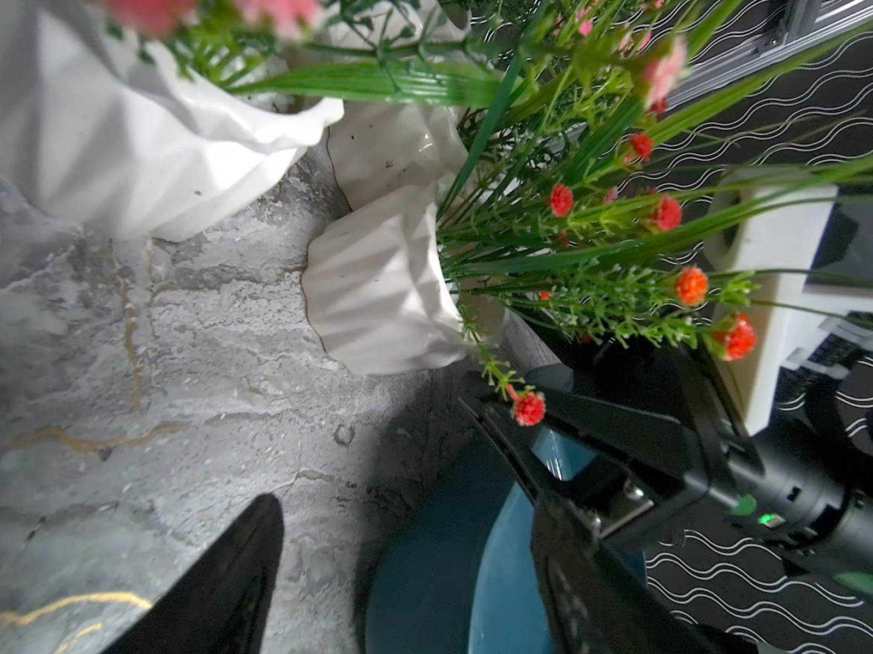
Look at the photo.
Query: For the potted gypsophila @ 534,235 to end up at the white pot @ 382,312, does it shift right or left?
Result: Left
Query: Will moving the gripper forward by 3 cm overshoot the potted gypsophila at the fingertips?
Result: No
